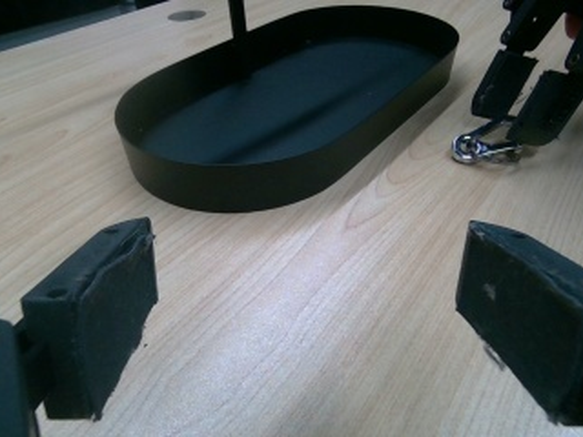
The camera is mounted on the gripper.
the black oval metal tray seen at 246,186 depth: 8 inches
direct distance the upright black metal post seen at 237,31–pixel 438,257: 9 inches
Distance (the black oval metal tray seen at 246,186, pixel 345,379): 4 inches
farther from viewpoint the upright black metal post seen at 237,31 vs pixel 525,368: the upright black metal post seen at 237,31
